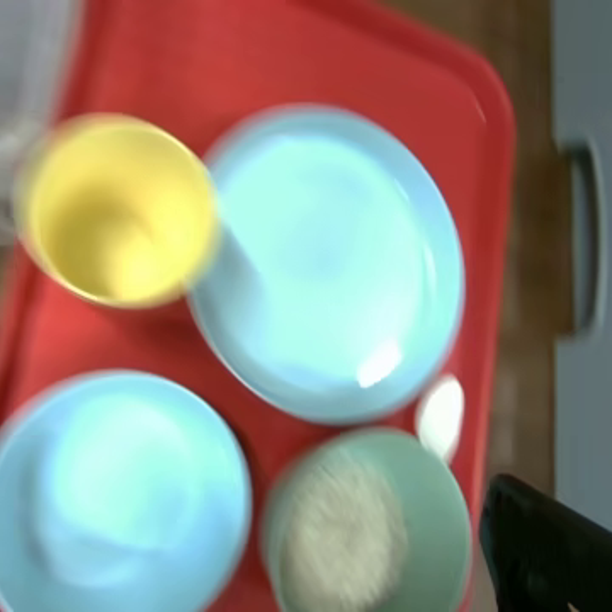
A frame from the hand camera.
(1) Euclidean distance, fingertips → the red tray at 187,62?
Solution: Distance is 29.6cm.
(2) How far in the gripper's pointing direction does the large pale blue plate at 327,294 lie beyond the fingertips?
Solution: Around 23.9cm forward.
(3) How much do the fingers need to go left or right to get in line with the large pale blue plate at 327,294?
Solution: 5.8cm right to line up with the large pale blue plate at 327,294.
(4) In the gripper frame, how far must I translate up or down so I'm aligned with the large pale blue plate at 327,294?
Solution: In the tool frame, the vertical correction needed to align with the large pale blue plate at 327,294 is 7.0cm down.
